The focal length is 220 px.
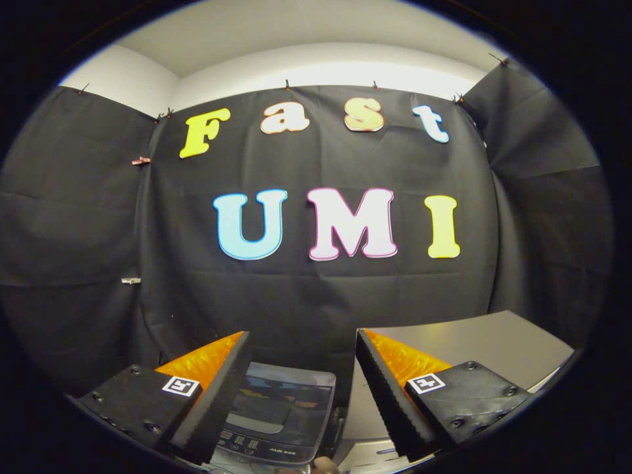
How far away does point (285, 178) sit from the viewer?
0.84 meters

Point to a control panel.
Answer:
(267, 446)

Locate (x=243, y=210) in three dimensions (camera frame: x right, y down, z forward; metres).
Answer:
(-0.288, -0.122, 0.828)

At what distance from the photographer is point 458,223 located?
78.0cm

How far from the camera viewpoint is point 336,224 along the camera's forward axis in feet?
2.66

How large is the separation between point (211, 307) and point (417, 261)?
2.865 ft

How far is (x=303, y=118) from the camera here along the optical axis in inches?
34.13

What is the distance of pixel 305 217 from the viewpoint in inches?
32.11

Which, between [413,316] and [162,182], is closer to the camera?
[413,316]

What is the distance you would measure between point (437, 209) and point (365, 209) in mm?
318

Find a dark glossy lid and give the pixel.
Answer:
(286, 402)

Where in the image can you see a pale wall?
(326, 68)

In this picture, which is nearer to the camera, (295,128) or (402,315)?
(402,315)

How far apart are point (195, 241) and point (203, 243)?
1.59 inches

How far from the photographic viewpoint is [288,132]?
0.86 metres

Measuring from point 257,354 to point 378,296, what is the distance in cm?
57.8

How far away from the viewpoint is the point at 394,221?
31.65 inches

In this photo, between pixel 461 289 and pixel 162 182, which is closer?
pixel 461 289

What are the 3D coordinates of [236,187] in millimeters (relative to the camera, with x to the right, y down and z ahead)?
(-329, -242, 839)

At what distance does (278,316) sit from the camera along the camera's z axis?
0.78 metres
